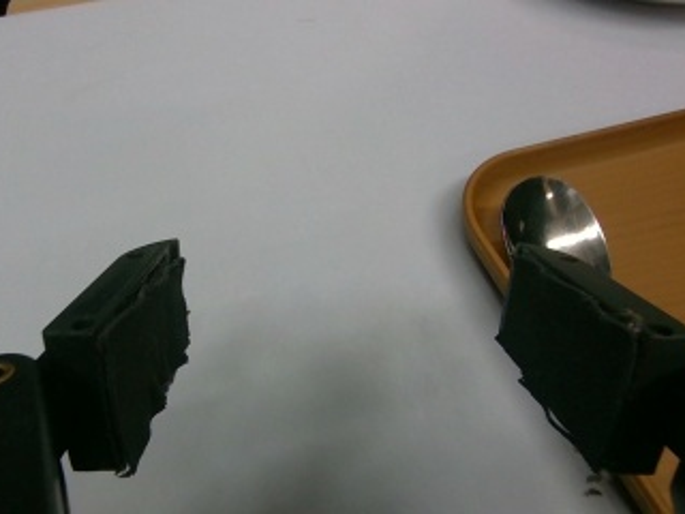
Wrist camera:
Is the surface at (418, 410) nearer than 7.5 cm to the camera or not?
Answer:
No.
Say the depth of the surface at (675, 228). [centimeters]
Answer:
18.4 cm.
How far does the surface at (630, 142) lie from the point of view of this shot? [centimeters]
Answer:
20.3 cm.
Please estimate how far the surface at (630, 142) lies from the surface at (185, 168). [centimeters]
Answer:
19.1 cm.
Okay, the surface at (82, 208) versus the surface at (630, 397): which one's closer to the camera?
Answer:
The surface at (630, 397).
What's nearer the camera in this picture, the surface at (185, 168) or the surface at (123, 429)?
Answer:
The surface at (123, 429).
Between the surface at (123, 429) and the surface at (418, 410), how far is it? [centimeters]
Answer:
9.5 cm.
